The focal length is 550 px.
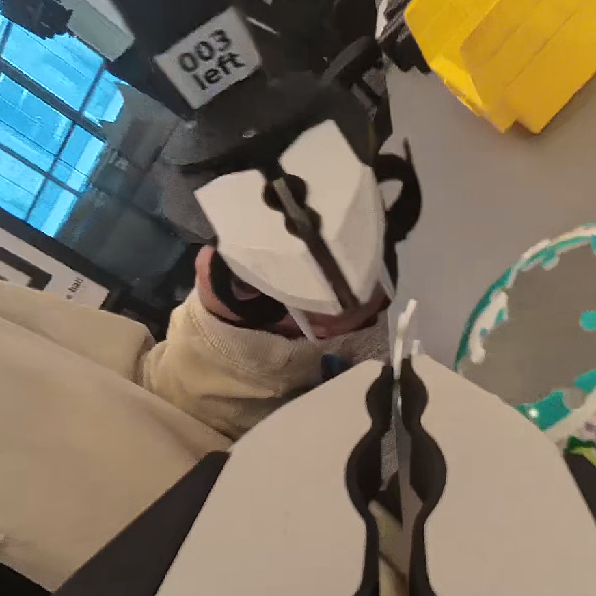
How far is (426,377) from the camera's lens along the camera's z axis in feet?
0.366

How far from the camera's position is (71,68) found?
5.051 metres

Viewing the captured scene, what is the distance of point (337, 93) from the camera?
253 mm

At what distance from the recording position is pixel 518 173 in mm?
458

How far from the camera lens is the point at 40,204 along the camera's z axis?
519.5 cm

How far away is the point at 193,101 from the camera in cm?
28.6
